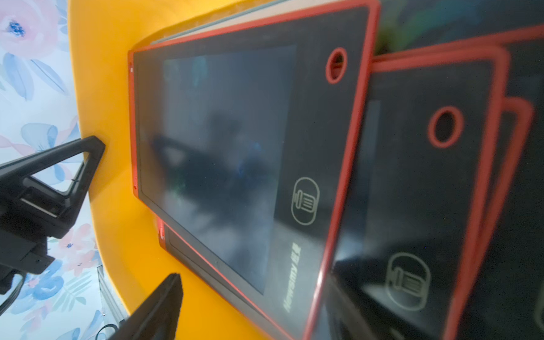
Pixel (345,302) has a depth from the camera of 8 centimeters.
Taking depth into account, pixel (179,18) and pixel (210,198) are 14 centimeters apart.
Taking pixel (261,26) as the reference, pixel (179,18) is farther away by 6 centimeters.
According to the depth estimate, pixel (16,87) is 43 centimeters from the camera.
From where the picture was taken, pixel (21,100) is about 44 centimeters away.
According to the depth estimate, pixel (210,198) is 14 centimeters from the camera.
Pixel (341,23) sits 8 centimeters from the camera.
